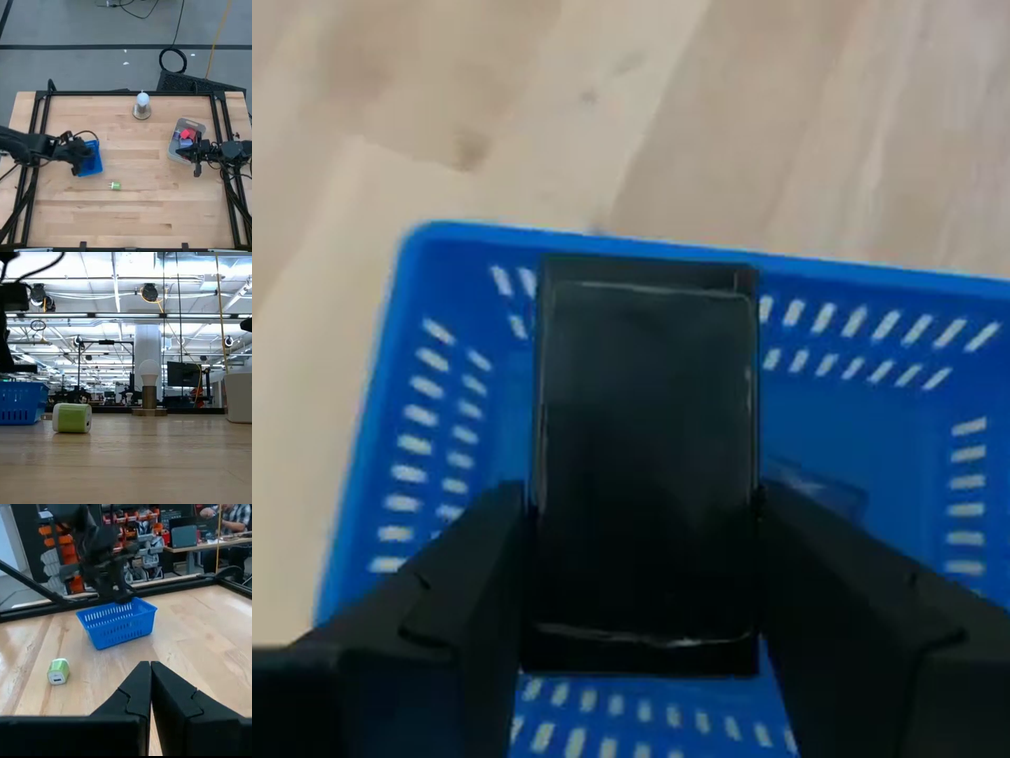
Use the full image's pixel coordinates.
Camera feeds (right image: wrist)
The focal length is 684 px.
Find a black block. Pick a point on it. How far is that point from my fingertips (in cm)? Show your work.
Where the fingertips would meet: at (634, 505), depth ≈ 11.0 cm
Black block: at (644, 455), depth ≈ 9.7 cm
Forward = object depth - fingertip depth = 9.7 - 11.0 = -1.3 cm
Right of the fingertips ≈ 0.0 cm
Down from the fingertips ≈ -0.9 cm
Total distance = √(forward² + right² + down²) = √((-1.3)² + 0.0² + (-0.9)²) = 1.6 cm
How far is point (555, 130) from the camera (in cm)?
23.1
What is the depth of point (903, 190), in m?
0.212
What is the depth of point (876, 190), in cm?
21.3
